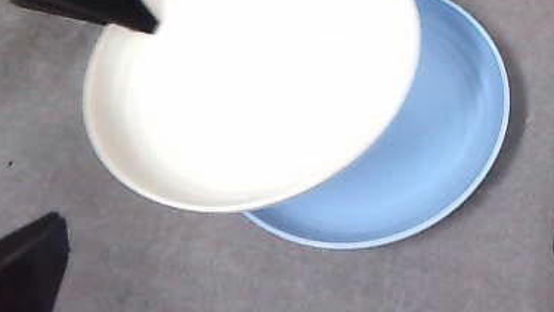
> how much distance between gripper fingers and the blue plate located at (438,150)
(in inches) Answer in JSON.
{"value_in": 12.3}
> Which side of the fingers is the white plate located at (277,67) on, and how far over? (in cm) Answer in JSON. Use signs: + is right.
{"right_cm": -2.0}
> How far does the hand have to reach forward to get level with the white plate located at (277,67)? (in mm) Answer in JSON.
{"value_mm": 264}
